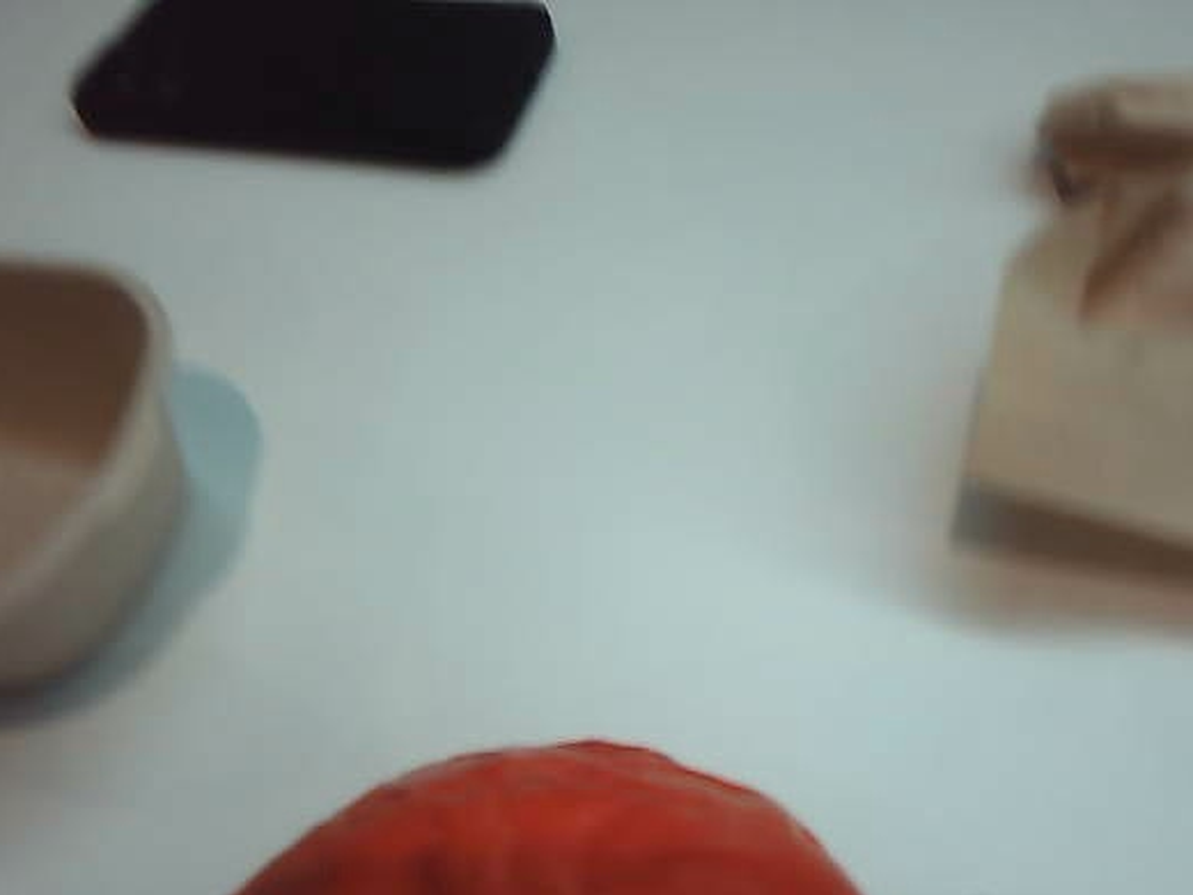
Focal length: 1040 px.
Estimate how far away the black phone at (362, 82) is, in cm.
38.3
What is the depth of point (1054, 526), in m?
0.258
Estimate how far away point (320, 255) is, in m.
0.334
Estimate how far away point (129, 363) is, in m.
0.273
